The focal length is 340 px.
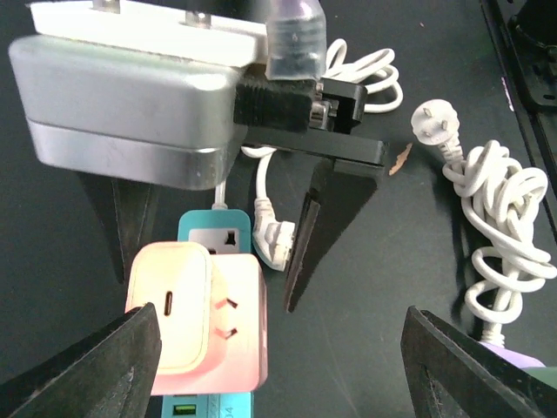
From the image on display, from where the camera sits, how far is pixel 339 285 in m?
0.249

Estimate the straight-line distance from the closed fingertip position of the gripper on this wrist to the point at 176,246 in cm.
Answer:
4.8

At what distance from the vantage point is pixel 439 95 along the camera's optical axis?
331 mm

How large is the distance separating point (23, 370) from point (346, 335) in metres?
0.212

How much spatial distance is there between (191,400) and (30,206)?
0.198 meters

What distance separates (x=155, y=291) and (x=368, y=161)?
87 millimetres

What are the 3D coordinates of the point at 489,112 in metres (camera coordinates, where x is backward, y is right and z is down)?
(-0.324, 0.201, -0.094)

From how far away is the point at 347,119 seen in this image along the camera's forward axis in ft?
0.429

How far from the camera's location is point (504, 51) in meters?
0.357

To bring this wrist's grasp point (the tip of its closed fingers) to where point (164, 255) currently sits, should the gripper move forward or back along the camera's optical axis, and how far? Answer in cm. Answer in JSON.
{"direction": "forward", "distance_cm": 2.2}

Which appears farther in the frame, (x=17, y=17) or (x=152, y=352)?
(x=17, y=17)

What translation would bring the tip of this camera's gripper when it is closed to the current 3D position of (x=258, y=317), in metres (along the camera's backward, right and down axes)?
(-0.054, -0.010, 0.013)

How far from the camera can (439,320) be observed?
84mm

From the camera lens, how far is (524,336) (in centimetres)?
23.8

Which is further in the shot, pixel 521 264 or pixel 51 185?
pixel 51 185

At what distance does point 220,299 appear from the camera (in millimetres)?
150

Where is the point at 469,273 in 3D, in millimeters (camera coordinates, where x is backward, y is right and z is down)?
(-256, 143, 47)

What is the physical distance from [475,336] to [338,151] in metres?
0.196

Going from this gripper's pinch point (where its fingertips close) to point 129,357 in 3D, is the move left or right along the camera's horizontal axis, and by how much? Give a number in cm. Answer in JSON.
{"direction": "left", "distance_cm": 3.5}

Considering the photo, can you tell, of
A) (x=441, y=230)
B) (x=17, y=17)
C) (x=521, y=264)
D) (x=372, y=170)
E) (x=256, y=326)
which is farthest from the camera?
(x=17, y=17)

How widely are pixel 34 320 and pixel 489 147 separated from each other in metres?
0.347

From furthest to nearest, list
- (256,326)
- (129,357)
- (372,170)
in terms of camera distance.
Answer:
(256,326)
(372,170)
(129,357)

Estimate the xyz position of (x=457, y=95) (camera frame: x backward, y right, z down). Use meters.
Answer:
(-0.332, 0.174, -0.114)

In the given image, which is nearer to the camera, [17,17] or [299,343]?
[299,343]

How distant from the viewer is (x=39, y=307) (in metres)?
0.234

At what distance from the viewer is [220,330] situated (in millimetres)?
147
